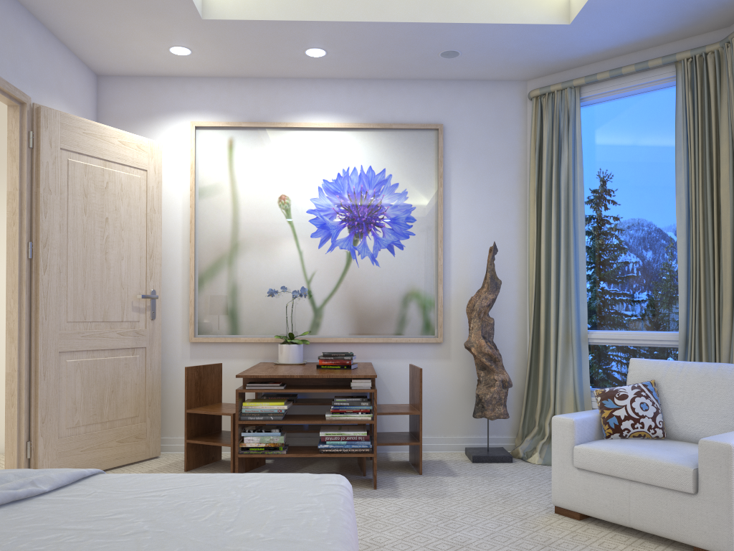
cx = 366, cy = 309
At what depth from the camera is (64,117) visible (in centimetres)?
346

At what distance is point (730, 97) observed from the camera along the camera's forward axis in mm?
3362

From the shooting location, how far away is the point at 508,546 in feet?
8.26

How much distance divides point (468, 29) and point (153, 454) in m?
3.16

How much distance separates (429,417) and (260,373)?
1351 mm

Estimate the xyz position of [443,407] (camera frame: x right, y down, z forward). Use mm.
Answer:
(512, 659, 4259)

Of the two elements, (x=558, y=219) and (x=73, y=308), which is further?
(x=558, y=219)

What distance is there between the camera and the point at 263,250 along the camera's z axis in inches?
166

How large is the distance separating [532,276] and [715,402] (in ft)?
5.37

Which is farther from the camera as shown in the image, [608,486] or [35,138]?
[35,138]

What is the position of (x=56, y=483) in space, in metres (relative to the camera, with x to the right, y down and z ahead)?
(-0.71, 0.40, 1.44)

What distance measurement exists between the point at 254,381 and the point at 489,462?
1.55 meters

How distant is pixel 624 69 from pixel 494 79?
85 cm

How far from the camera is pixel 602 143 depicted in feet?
13.2

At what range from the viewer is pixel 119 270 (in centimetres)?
379

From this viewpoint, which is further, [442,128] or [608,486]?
[442,128]

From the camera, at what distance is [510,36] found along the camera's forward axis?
3.61 metres

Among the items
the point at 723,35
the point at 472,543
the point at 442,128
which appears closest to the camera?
the point at 472,543

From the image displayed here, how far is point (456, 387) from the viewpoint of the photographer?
4262 mm

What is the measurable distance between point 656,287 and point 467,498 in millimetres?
1750

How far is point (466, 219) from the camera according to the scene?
14.0 ft

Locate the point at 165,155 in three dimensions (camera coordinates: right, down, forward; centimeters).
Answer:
(-134, -103, 423)

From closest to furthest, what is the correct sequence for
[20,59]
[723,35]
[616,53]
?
[20,59] → [723,35] → [616,53]
